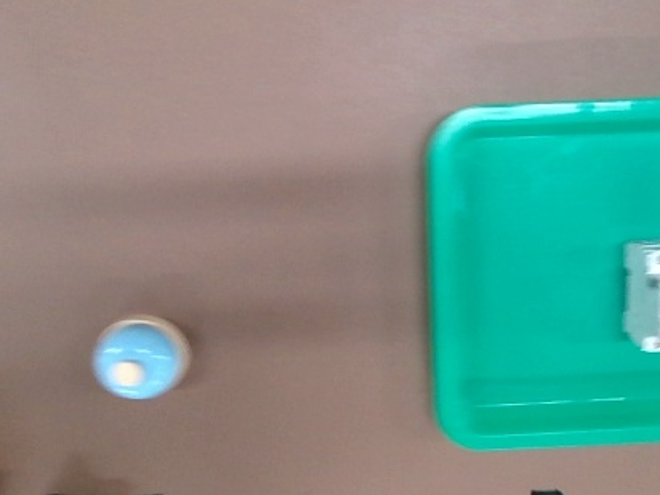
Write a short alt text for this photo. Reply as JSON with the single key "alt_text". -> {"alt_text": "Green tray holding a grey device, beside a small round blue-topped object on a brown surface"}
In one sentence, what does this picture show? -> It shows a brown surface seen from above, with a green tray holding a grey device on the right and a small round blue-topped object on the left.
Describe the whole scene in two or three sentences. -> A green tray with rounded corners sits on a plain brown surface, running off the right side of the picture. A grey and white device lies in the tray, partly cut off by the edge of the photo. To the left of the tray is a small round object with a blue top and a pale spot on it.
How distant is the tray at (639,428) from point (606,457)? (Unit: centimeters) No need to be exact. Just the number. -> 5
